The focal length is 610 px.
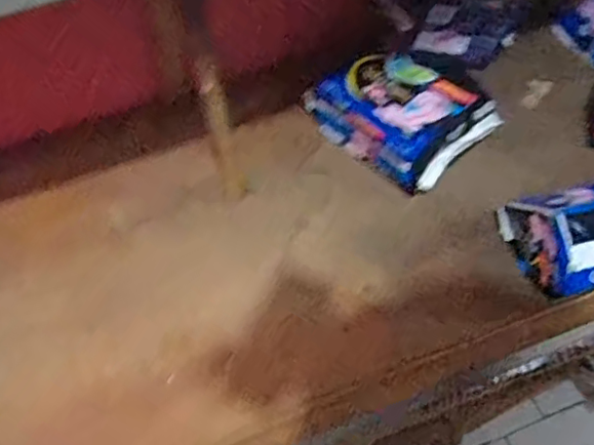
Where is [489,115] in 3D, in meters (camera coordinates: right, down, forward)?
(0.237, -0.132, 0.758)

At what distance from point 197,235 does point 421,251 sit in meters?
0.267

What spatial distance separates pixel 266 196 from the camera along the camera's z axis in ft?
2.430

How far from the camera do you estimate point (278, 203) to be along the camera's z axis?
29.16 inches

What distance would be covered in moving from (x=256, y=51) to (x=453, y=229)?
398 mm

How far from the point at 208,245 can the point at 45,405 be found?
9.78 inches

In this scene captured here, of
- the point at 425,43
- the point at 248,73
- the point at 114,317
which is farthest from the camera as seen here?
the point at 248,73

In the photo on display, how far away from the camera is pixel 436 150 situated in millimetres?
740

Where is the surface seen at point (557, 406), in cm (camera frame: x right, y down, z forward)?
(54.1, 38.3, 128.2)

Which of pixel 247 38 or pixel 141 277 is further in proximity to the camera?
pixel 247 38

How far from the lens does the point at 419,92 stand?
78.3cm

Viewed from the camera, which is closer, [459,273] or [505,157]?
[459,273]

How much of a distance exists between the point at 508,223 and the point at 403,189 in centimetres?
13.1

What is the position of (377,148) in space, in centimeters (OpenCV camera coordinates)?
(9.9, -9.2, 75.6)

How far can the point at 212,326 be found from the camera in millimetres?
693

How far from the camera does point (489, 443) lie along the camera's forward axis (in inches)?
51.18

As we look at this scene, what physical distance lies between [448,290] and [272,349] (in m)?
0.214

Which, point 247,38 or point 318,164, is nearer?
point 318,164

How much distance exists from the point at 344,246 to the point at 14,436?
0.413 metres

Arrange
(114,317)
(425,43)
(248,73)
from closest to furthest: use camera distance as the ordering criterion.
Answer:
(114,317), (425,43), (248,73)

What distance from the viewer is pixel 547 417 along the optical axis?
1291mm

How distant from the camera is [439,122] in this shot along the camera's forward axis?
0.735m

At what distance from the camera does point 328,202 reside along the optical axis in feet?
2.456
